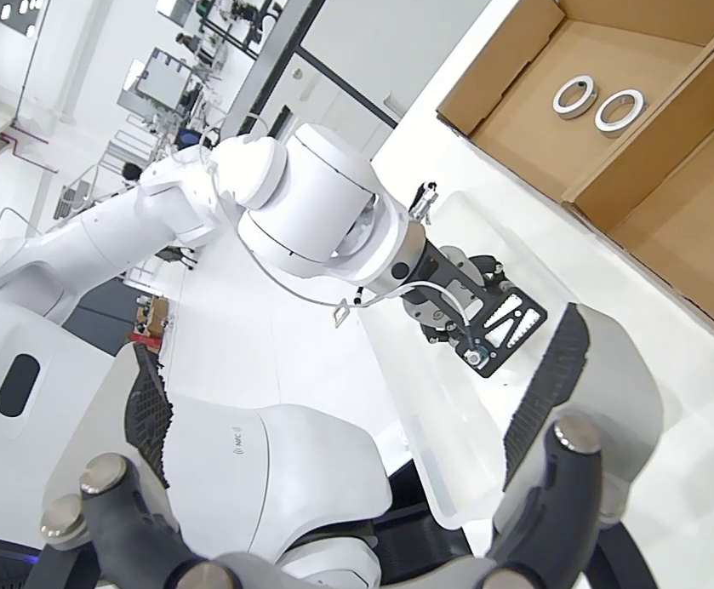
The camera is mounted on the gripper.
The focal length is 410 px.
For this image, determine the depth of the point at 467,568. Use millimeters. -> It's 59 millimeters away.
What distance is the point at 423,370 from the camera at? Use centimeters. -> Approximately 54.2 centimeters.
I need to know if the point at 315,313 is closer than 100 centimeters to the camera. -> no
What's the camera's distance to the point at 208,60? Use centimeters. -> About 484.7 centimeters from the camera.
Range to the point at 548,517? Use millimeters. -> Roughly 63 millimeters from the viewpoint.
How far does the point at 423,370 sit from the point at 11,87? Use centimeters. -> That's roughly 743.1 centimeters.
